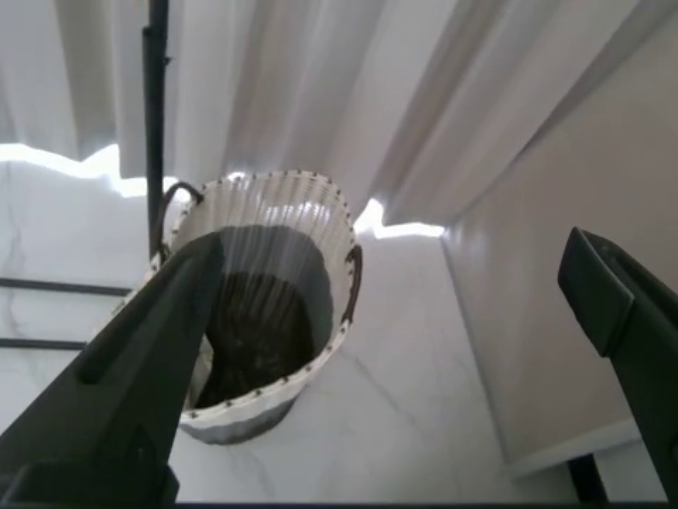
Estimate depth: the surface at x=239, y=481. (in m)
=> 0.982 m
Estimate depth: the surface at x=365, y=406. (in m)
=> 1.185 m
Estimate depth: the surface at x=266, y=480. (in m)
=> 1.002 m
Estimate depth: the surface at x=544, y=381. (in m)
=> 1.154 m
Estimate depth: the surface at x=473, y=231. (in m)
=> 1.501 m
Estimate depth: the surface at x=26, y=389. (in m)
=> 0.944 m
